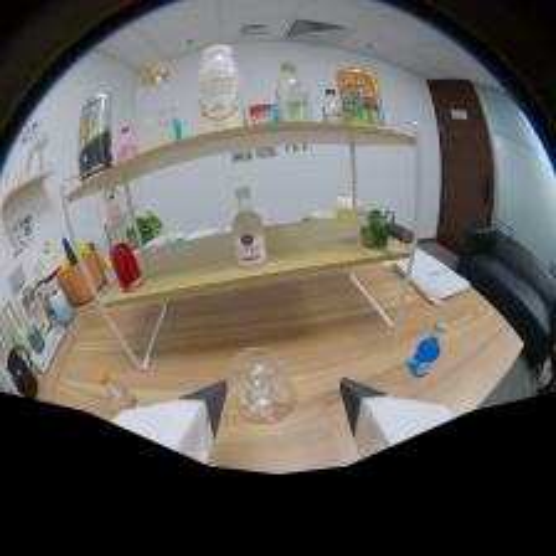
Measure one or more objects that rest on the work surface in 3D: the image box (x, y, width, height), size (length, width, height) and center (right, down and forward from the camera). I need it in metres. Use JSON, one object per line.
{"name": "blue bottle", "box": [410, 320, 37, 57], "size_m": [0.033, 0.028, 0.098], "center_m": [0.215, 0.106, 0.244]}

